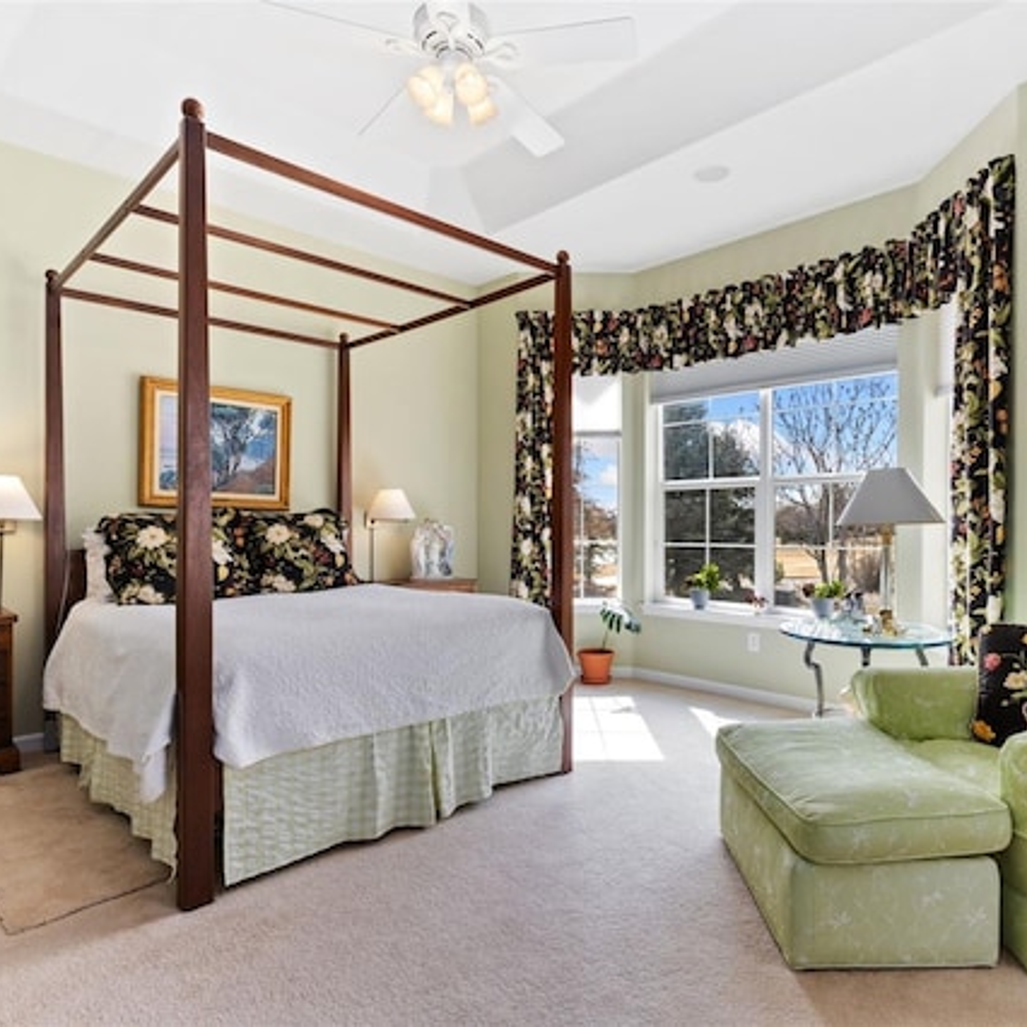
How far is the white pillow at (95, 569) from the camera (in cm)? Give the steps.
Edges: (94, 527), (97, 602)
Physical size ≈ 35.8 cm
Size in pixels = √((97 − 94)² + (602 − 527)²) = 75 px
Focal length ≈ 740 px
Depth = focal length × physical size / size in pixels = 740 × 35.8 / 75 = 353.2 cm
